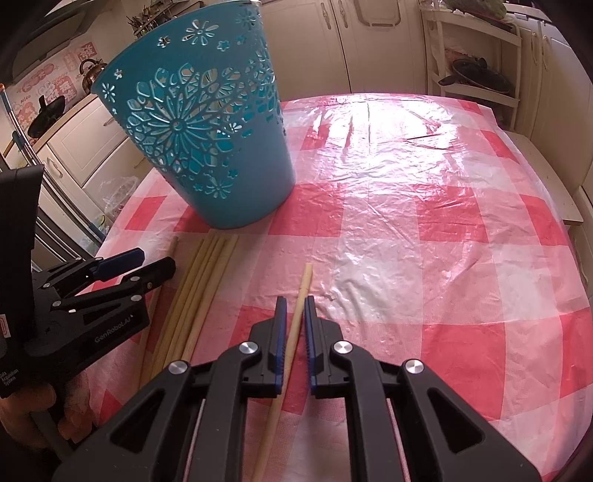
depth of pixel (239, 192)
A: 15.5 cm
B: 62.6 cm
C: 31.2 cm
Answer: A
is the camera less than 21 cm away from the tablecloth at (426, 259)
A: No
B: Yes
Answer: B
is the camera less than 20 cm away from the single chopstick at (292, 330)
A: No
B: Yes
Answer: B
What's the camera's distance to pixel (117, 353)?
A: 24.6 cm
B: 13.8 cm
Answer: B
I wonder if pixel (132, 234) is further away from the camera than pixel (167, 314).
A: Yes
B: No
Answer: A
